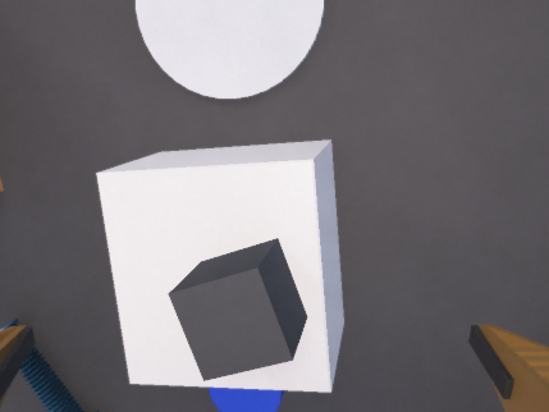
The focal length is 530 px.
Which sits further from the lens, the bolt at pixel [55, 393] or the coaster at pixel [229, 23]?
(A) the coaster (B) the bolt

B

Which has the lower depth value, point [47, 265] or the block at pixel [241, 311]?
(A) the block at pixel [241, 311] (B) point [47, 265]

A

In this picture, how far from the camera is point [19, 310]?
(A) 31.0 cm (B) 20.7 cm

A

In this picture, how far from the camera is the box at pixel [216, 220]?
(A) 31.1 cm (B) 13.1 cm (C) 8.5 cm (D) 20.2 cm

D

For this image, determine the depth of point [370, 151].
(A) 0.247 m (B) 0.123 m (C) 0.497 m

A

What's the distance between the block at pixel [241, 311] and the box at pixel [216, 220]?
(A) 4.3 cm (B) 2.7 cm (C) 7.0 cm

A

